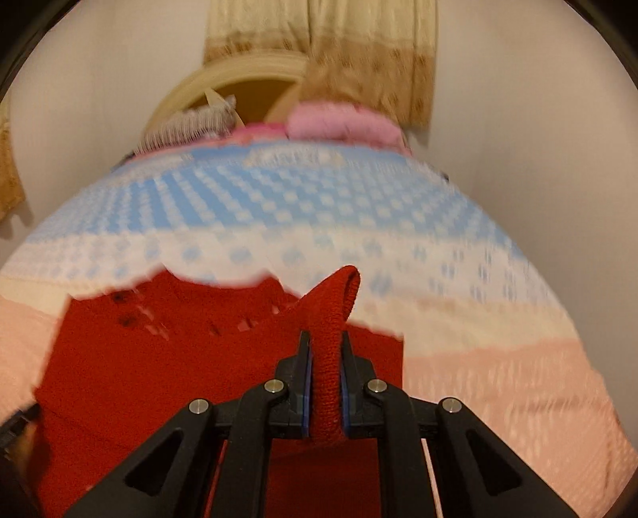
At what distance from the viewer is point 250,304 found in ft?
0.805

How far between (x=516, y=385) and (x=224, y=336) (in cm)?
30.1

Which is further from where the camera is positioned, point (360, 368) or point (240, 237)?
point (240, 237)

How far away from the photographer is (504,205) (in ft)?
3.909

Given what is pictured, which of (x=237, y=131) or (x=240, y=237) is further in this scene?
(x=237, y=131)

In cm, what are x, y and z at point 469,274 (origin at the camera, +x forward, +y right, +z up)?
(31.0, 21.3, 0.0)

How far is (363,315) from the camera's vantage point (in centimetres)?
24.6

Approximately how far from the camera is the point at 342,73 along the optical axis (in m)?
1.069

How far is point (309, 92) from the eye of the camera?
1.150 m

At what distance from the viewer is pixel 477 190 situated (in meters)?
1.469

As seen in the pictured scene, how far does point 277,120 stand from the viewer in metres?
1.274

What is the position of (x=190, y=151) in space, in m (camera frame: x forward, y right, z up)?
(0.863, -0.575, 0.539)

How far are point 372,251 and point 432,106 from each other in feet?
5.041

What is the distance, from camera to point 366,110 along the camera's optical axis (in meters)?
1.128

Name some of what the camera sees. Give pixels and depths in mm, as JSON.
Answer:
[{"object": "red sweater", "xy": [159, 358], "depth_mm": 185}]

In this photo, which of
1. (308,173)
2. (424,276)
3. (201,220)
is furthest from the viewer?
(308,173)

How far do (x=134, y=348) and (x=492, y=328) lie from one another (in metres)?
0.393

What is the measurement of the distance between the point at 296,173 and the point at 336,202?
0.194 metres
